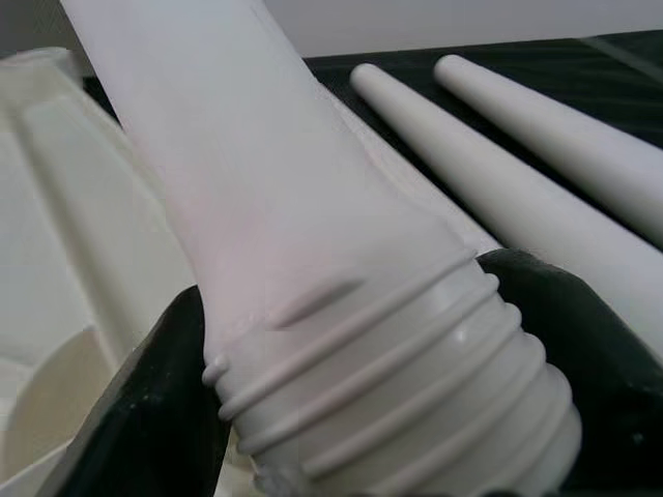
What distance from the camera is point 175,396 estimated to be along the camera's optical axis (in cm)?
5.8

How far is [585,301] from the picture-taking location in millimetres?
64

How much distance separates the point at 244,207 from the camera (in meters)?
0.065

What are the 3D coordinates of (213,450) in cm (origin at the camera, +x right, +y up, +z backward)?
(-1.9, -3.3, -6.6)

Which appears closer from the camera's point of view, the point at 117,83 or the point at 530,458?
the point at 530,458

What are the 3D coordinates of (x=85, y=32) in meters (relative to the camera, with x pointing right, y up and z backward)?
(-0.053, 0.045, -0.088)

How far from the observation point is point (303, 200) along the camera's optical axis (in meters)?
0.063

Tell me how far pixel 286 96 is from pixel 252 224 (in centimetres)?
2.6

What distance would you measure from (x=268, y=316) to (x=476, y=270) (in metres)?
0.031

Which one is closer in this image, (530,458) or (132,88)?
(530,458)

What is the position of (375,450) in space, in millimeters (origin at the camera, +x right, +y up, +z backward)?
(6, -27, -54)

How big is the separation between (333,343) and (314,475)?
1.9cm

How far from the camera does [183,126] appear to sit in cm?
7.3

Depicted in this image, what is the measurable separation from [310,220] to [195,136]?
2.8 cm

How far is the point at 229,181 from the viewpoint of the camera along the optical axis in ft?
0.219

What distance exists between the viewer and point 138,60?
80 mm

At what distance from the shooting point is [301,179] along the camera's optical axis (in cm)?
6.4

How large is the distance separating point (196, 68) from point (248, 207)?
0.101 ft

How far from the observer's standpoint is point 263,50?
0.260 feet

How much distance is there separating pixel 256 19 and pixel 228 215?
0.145ft
